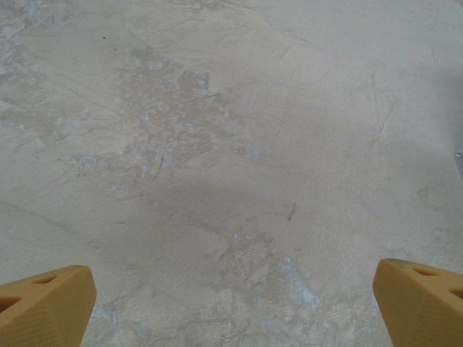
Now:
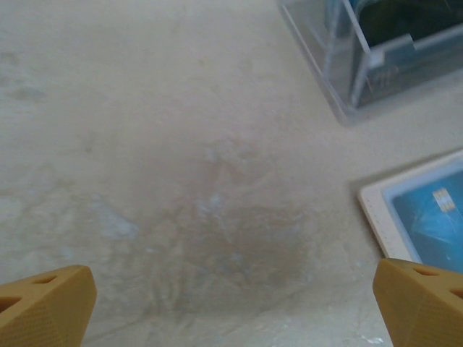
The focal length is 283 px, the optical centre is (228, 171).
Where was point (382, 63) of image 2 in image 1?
out of view
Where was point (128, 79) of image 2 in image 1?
[329, 171]
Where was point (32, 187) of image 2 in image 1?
[238, 233]
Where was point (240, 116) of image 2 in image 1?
[414, 234]
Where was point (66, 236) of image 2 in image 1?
[258, 286]
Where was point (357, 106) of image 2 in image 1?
out of view
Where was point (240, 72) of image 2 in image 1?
[418, 198]
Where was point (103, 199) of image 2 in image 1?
[295, 265]
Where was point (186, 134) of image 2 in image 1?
[369, 234]
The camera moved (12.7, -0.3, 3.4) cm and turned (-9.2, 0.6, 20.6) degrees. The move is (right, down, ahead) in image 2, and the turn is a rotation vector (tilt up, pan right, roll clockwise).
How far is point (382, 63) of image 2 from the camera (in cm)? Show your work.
Same point in image 1: out of view, so can't triangulate
Estimated depth ≈ 14.1 cm
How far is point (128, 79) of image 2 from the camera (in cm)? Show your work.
Same point in image 1: (329, 171)
Lens distortion: small
With the camera's turn undone = (329, 171) rotated by (9.2, -0.6, -20.6) degrees = (313, 90)
Parallax in x = 313 − 128 = 185 px
Pixels from centre = 313 − 228 = 85 px
Depth = (focal length × move right − pixels from centre × move ahead) / parallax = (283 × 12.7 − 85 × 3.4) / 185 = (3594.1 − 289) / 185 = 3305.1 / 185 = 17.9 cm
